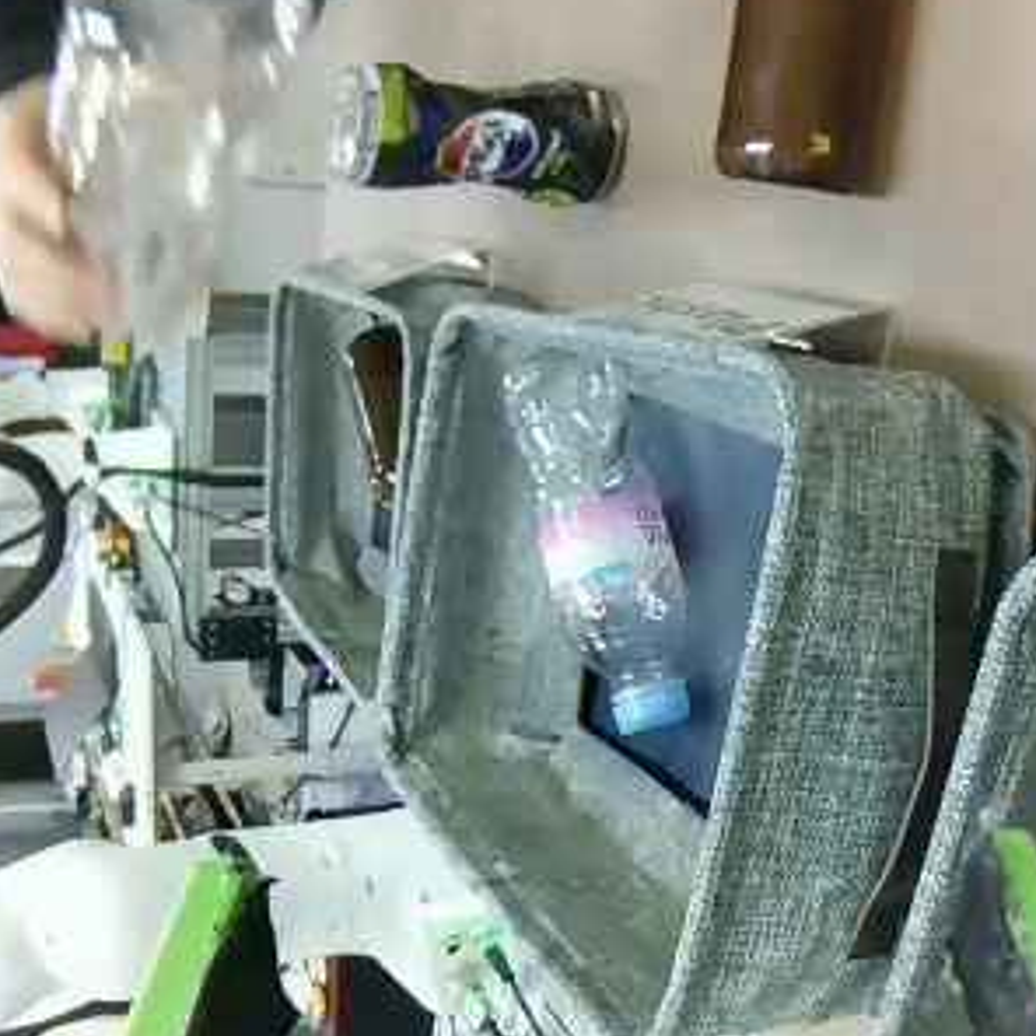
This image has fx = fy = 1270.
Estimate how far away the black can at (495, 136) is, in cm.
59.4
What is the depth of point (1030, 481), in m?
0.362
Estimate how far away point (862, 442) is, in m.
0.336
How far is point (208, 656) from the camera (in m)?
2.441
